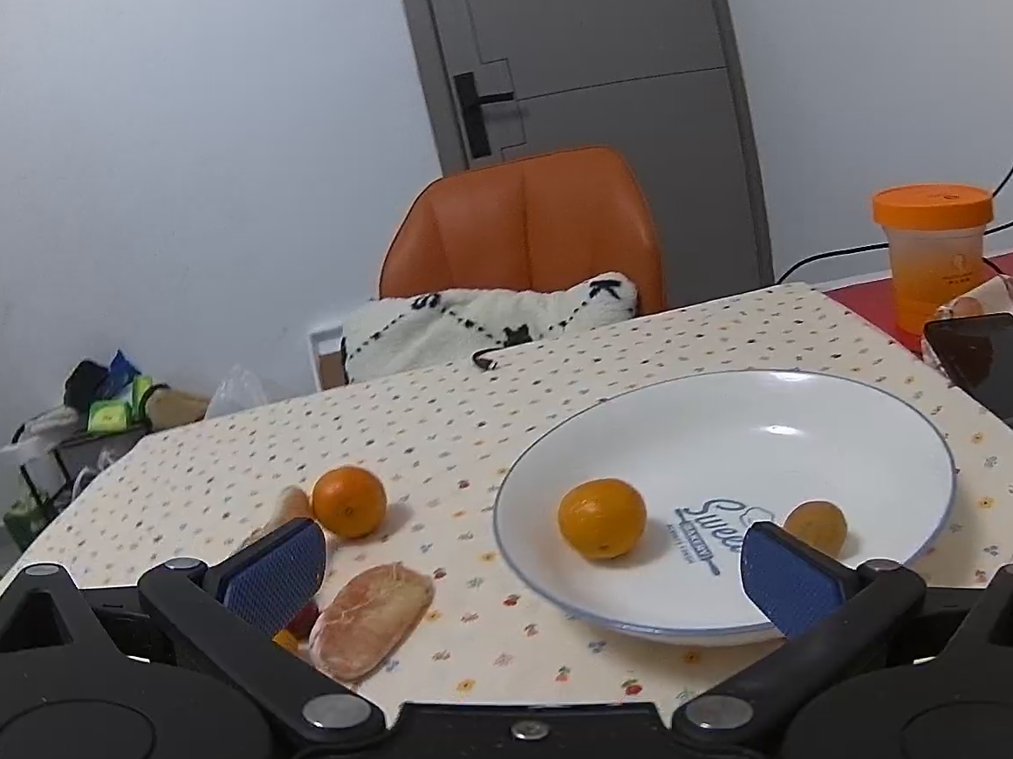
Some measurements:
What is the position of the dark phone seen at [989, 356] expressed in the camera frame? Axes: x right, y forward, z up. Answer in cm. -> 29.7, 34.8, 0.9
